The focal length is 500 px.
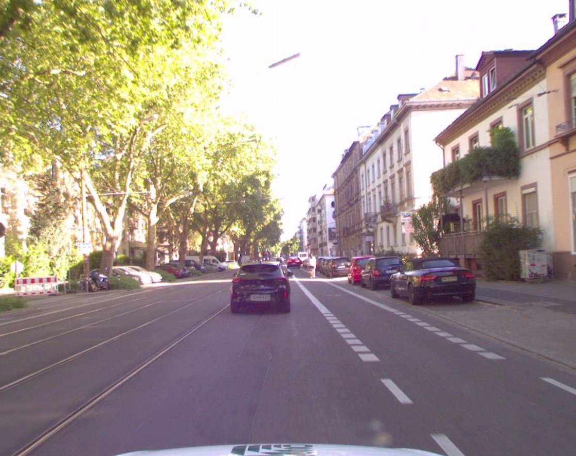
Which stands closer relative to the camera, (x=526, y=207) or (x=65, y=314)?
(x=65, y=314)

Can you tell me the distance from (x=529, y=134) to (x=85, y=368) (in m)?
20.0

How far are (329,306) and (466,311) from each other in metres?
4.16

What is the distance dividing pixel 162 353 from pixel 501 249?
1604 cm

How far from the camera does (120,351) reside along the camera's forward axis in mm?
8347

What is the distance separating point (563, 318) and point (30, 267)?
113 ft

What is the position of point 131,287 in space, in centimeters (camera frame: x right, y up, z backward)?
(-995, -372, -3088)

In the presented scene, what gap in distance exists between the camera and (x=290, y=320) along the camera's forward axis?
482 inches

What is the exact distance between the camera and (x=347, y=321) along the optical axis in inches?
464

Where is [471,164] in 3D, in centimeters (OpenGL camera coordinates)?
(777, 260, -2184)

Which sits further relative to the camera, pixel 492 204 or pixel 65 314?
pixel 492 204

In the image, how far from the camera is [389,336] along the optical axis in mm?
9426

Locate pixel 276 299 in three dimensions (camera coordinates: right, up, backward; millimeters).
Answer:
(-348, -1892, -13224)

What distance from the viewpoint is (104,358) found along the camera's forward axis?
7.59 meters

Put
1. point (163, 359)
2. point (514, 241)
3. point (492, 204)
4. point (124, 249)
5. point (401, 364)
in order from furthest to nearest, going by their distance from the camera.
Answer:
1. point (124, 249)
2. point (492, 204)
3. point (514, 241)
4. point (163, 359)
5. point (401, 364)

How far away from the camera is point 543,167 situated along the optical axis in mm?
19672

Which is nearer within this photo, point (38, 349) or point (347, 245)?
point (38, 349)

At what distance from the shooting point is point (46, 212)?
127 feet

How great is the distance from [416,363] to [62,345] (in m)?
6.38

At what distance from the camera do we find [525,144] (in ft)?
70.1

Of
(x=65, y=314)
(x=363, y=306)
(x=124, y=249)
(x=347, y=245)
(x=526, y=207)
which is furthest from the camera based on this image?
(x=347, y=245)

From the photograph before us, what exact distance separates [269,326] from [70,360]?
462 cm

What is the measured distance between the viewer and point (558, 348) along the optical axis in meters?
7.81
